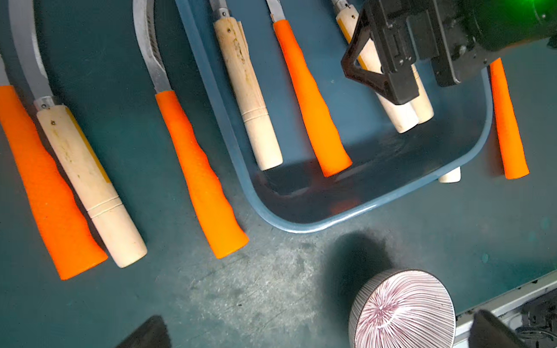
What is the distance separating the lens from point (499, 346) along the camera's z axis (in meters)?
0.074

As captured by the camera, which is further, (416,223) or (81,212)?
(416,223)

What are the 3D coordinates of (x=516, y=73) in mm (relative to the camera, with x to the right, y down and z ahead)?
(317, -125, 352)

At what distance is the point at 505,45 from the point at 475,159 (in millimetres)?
230

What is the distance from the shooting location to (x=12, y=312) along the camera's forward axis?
0.249 metres

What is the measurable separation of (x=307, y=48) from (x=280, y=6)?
43mm

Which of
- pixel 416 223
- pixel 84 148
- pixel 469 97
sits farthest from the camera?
pixel 416 223

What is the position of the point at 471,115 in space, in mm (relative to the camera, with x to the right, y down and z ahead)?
(189, -54, 264)

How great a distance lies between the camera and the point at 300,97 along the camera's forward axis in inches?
10.88

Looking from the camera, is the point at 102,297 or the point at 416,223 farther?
the point at 416,223

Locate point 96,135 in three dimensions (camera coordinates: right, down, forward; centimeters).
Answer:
(-14.9, -2.9, 25.8)

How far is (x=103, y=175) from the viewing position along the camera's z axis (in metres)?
0.244

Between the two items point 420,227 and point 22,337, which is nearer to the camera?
point 22,337

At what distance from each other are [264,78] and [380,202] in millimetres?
152

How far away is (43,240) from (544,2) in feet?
1.179

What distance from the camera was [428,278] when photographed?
268 mm

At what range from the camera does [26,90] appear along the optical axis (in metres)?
0.247

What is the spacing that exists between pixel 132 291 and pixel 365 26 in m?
0.278

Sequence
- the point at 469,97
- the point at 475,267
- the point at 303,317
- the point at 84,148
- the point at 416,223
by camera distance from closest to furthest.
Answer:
the point at 84,148 → the point at 469,97 → the point at 303,317 → the point at 416,223 → the point at 475,267

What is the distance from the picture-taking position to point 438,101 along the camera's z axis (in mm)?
290

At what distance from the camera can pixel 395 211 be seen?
0.320 metres

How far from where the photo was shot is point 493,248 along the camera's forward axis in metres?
0.353

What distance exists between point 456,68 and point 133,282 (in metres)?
0.294
